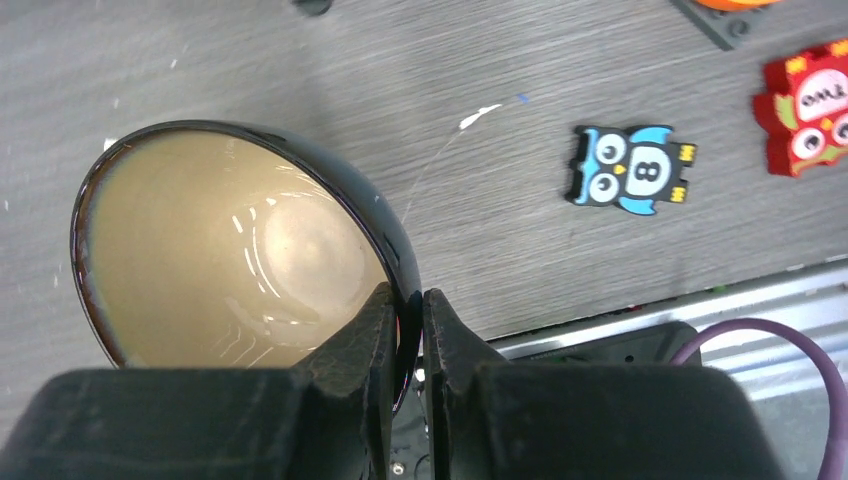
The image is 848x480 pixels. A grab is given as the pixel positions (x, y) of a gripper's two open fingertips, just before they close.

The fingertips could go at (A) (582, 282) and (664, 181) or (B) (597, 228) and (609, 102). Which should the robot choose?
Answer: B

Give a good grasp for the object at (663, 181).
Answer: [[617, 226], [632, 108]]

